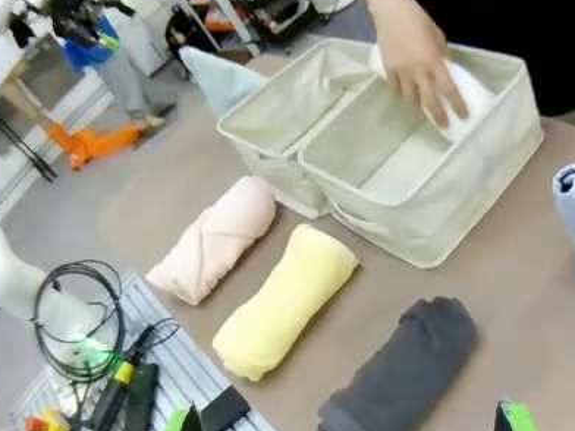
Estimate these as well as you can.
In this picture, how far from the camera is the point at (201, 100)? Roughly is fine.
353 centimetres.
How far apart, point to point, are the point at (260, 359) and the point at (251, 54)? Roughly is fine.
322 centimetres.
Give the range difference of the point at (251, 54) relative to the point at (207, 195). Roughly is fine.
256 centimetres.
So how far away from us is the point at (371, 144) in this picture? Roughly is fine.
81 centimetres.
distance the point at (97, 361) and the point at (207, 195)
Roughly is fine.
43 centimetres.
what's the real distance the point at (371, 144) to the point at (219, 254)
Roughly is fine.
29 centimetres.
